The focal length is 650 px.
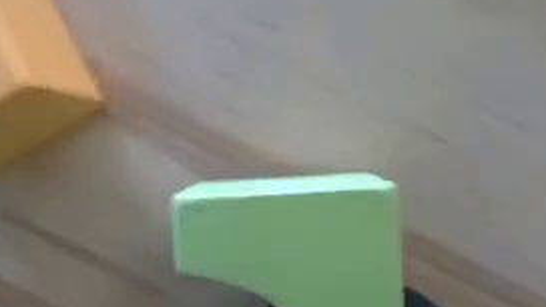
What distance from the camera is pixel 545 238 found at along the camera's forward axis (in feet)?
0.360

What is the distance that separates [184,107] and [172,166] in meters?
0.011

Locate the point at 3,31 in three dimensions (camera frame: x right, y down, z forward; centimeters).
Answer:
(-3.7, -1.7, 9.2)

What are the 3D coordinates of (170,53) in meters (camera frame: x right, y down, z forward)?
(-0.018, -0.018, 0.119)

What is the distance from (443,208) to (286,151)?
0.029 m

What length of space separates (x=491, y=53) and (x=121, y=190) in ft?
0.227

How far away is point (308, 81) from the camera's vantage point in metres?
0.115

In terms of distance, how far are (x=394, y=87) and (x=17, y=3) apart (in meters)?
0.062

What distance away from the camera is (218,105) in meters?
0.117

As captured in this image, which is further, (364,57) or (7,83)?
(364,57)

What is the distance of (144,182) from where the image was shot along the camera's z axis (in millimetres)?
119

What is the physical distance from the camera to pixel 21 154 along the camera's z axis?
4.73 inches

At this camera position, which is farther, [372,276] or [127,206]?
[127,206]

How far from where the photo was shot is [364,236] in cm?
8.3

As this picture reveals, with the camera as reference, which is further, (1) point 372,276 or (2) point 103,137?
(2) point 103,137

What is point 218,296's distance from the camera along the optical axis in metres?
0.118

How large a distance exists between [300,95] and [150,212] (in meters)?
0.035

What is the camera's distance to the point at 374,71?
11.4 cm

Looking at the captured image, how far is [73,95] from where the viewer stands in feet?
0.345

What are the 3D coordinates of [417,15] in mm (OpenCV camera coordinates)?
(24, -23, 113)
